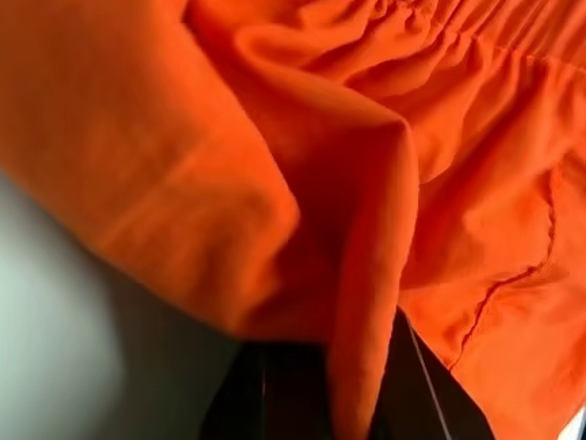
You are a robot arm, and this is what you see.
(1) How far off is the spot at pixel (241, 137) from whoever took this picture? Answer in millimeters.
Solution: Approximately 62 mm.
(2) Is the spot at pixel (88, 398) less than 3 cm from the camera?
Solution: No.
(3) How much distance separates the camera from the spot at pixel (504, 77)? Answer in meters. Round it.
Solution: Approximately 0.09 m.
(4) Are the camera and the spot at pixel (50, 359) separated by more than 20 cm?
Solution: No.
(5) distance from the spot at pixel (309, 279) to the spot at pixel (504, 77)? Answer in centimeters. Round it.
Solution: Approximately 6 cm.
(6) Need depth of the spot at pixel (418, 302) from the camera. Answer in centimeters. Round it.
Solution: Approximately 9 cm.
